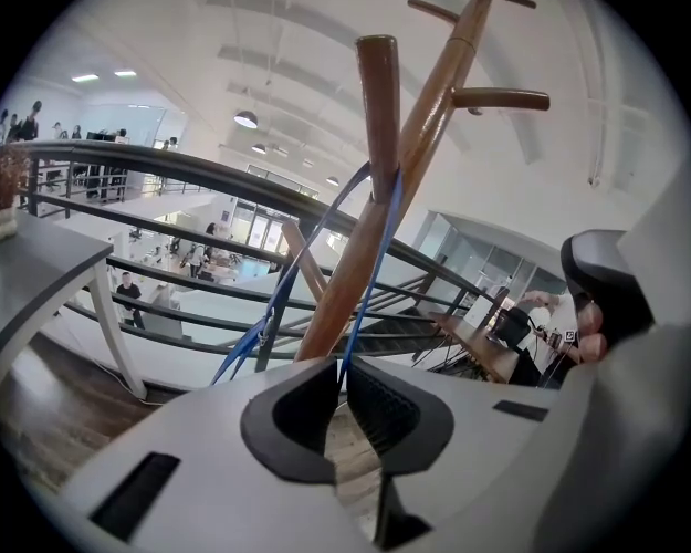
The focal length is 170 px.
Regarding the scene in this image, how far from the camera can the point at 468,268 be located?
4214 mm

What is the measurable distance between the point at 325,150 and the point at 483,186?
5.064 metres

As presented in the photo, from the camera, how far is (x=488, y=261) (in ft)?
12.294

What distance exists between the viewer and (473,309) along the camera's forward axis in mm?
1171

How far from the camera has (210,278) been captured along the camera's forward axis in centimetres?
370.0

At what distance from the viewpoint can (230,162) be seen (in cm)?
438.3

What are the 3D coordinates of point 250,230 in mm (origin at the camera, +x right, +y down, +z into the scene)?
(-3731, -1800, 5902)

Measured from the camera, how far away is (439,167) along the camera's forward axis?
3.378 m

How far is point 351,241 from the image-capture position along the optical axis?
0.391 feet

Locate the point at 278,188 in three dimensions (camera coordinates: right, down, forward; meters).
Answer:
(-0.205, -0.268, 0.451)

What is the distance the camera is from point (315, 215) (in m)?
0.524

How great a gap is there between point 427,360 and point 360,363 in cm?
178.5

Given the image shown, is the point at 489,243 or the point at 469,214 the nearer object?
the point at 469,214

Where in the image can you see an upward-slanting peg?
[377,113]

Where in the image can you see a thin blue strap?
[377,267]

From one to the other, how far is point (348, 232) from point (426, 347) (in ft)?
4.804

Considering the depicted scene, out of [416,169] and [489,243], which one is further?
[489,243]

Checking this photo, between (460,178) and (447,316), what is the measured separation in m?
3.581

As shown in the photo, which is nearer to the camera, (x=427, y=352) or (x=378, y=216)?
(x=378, y=216)
